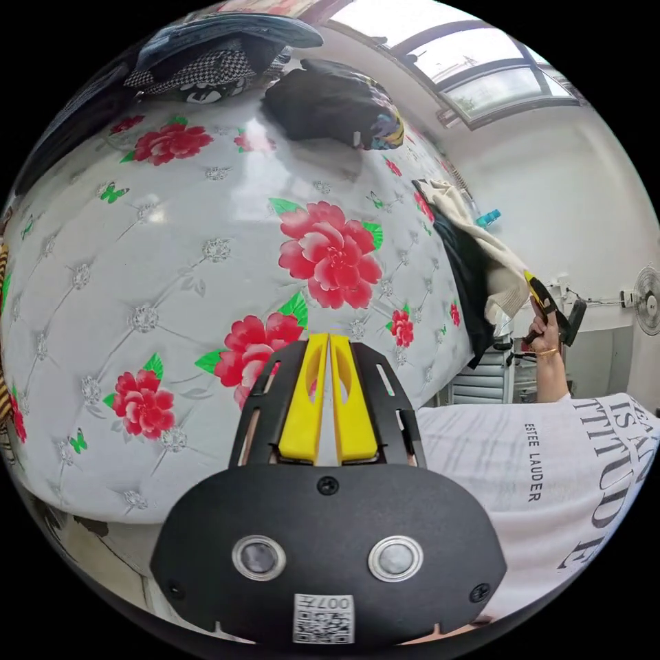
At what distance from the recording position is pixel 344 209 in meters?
0.344

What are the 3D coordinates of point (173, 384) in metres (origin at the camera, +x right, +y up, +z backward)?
(-0.182, -0.056, -0.171)

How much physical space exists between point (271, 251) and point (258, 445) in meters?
0.258

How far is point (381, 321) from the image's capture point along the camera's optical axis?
0.359 metres

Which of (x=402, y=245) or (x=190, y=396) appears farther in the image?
(x=402, y=245)

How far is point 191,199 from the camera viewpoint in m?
0.189

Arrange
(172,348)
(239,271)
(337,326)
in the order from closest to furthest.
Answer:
(172,348) < (239,271) < (337,326)

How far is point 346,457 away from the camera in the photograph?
0.201 ft

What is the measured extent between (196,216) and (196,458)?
0.312 m

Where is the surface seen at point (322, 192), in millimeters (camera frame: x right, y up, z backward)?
(-24, 280, -319)

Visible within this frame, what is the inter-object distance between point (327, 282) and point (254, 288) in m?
0.116

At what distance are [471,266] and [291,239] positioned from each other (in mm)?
793

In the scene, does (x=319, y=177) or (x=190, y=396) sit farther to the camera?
(x=319, y=177)

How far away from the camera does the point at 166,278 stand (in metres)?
0.175

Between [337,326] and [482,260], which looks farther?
[482,260]

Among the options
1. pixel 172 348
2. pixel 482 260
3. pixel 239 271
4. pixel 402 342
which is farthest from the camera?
pixel 482 260

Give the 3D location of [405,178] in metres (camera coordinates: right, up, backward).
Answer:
(0.266, 0.587, -0.554)

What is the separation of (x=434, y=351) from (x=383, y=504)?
19.75 inches

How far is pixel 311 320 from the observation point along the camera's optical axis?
278 millimetres

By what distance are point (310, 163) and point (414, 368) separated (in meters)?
0.503

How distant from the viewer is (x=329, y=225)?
12.49 inches

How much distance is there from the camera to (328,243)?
1.023 ft

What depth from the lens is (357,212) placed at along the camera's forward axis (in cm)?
36.4
